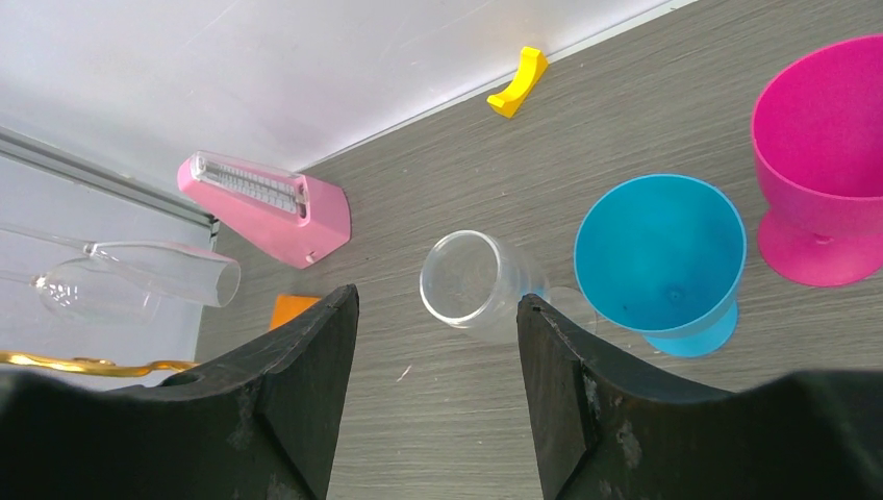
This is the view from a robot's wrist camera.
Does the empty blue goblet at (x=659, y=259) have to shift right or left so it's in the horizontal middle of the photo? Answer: Left.
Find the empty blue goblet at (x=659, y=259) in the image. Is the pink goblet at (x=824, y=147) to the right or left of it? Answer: Right.
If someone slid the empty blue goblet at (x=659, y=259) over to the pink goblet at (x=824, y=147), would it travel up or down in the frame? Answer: Up.
